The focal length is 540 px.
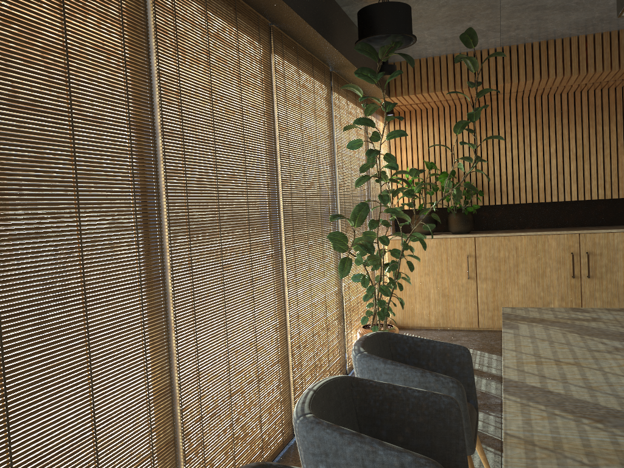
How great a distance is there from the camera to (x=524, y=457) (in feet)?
5.36

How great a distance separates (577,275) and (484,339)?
1.41 meters

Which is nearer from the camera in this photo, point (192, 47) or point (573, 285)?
point (192, 47)

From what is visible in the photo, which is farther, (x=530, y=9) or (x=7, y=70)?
(x=530, y=9)

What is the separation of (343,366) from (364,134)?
9.15 feet

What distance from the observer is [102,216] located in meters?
2.18

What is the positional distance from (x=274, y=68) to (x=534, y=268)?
4.56 m

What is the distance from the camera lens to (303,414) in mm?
2095

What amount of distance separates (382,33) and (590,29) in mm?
3000

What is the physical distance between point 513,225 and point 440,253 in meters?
1.27

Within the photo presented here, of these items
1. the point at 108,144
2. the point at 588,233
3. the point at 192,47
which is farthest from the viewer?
the point at 588,233

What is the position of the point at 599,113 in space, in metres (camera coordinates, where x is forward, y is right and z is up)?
(7.04, 3.75, 1.58)

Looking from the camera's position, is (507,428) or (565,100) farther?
(565,100)

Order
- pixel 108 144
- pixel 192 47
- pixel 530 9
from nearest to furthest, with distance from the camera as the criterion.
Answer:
1. pixel 108 144
2. pixel 192 47
3. pixel 530 9

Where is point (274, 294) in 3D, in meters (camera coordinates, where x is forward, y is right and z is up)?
(3.78, -0.26, -0.42)

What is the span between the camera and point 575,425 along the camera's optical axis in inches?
72.6

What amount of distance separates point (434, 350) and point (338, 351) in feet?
6.40

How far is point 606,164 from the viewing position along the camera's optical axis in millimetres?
7058

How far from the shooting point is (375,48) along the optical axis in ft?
14.9

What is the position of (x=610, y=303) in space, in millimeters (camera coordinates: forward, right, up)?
(6594, 3647, -844)

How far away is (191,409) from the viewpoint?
2735 millimetres

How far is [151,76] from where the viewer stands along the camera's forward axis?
2526mm

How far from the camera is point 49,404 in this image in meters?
1.90
